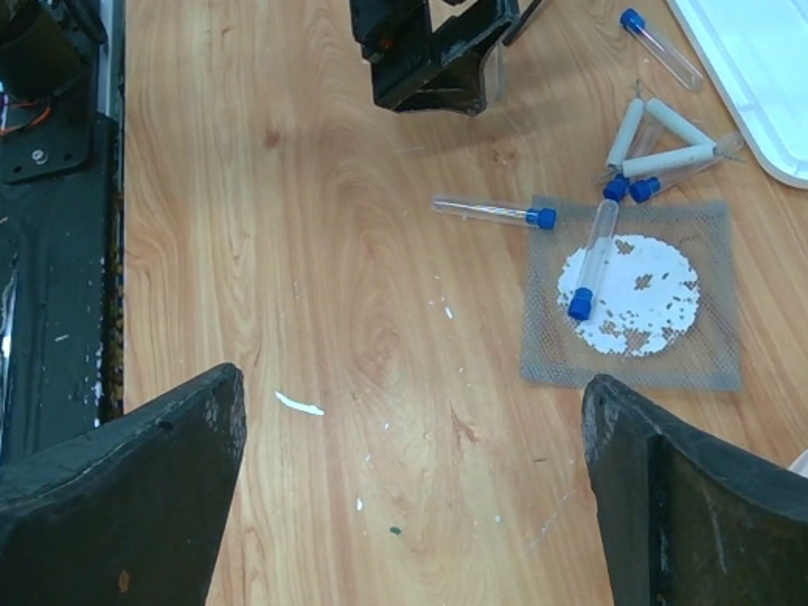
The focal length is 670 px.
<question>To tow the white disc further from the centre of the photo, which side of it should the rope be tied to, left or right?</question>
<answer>right</answer>
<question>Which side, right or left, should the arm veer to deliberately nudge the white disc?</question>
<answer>right</answer>
